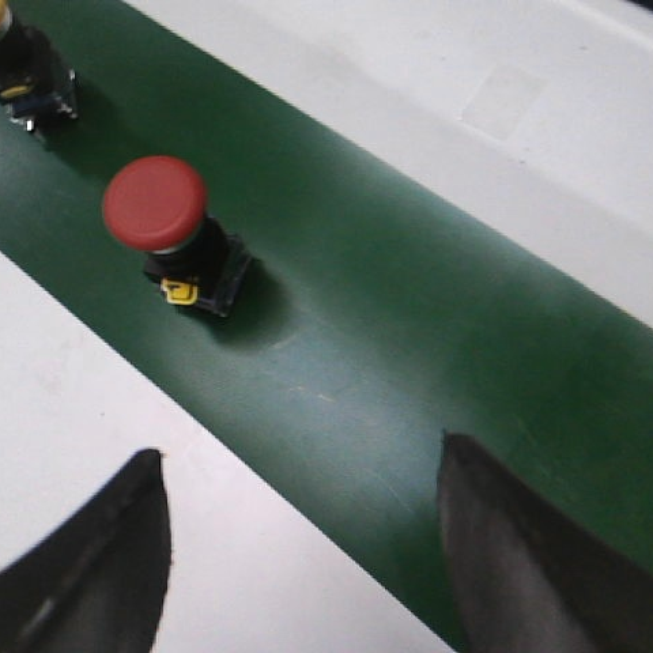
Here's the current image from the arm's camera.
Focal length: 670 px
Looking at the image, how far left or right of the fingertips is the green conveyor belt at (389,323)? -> Right 3.5 cm
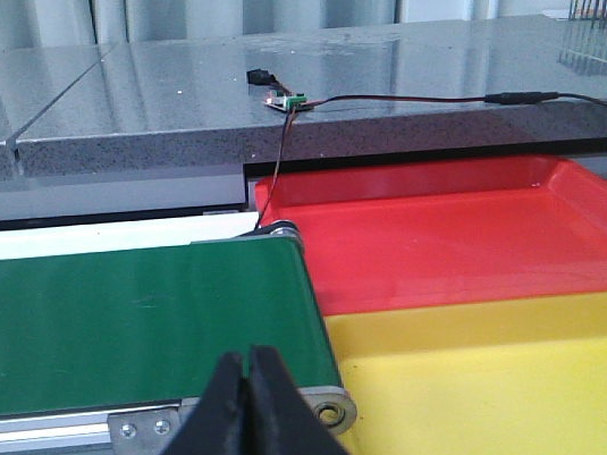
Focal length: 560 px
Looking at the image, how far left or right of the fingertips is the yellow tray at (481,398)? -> Right 13.9 cm
